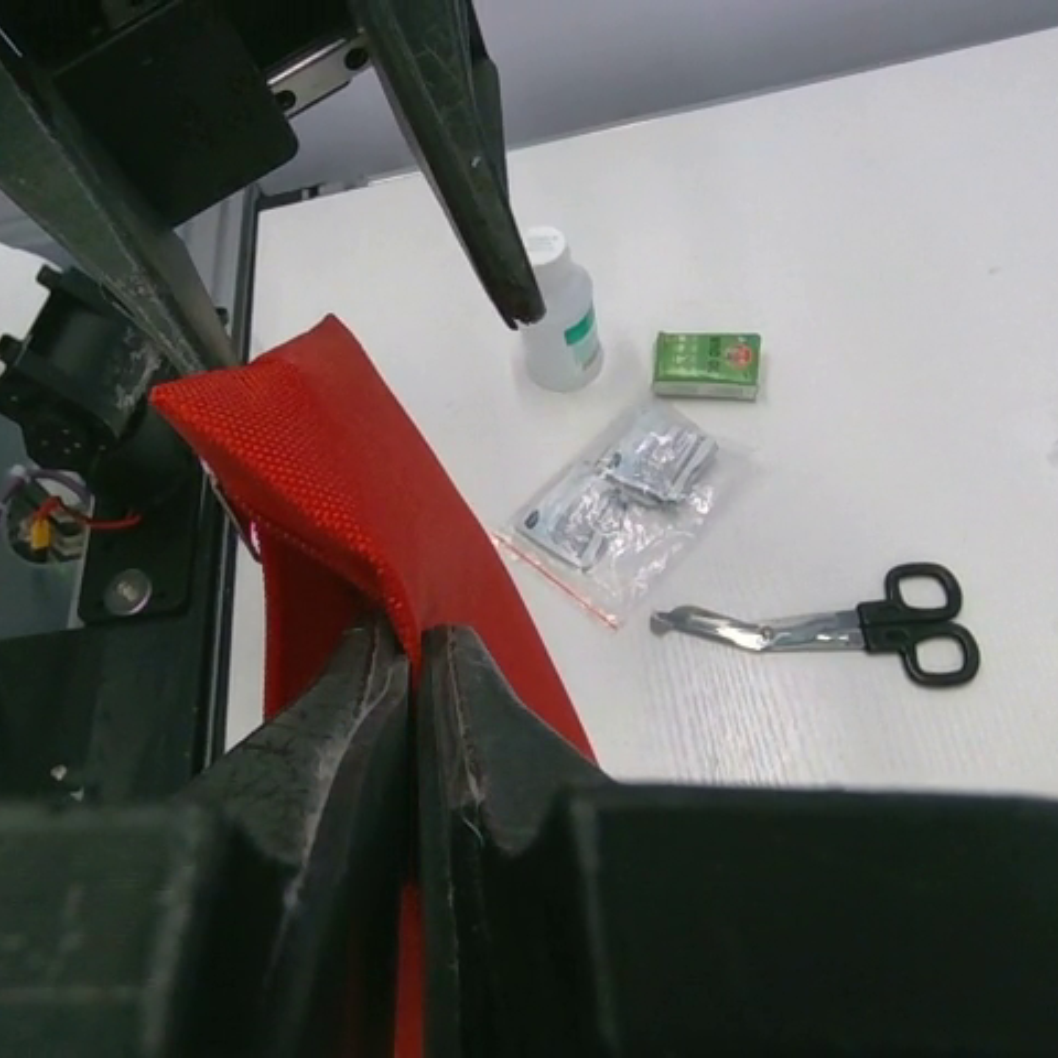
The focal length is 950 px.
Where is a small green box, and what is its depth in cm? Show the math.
Position in the image: (708, 364)
Edges: (655, 366), (759, 366)
Size in pixels = 759 − 655 = 104 px
Physical size ≈ 5.6 cm
Depth = focal length × physical size ÷ size in pixels = 950 × 5.6 ÷ 104 = 51.2 cm
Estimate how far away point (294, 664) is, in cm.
13.7
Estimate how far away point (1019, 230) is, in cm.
54.5
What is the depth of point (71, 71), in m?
0.19
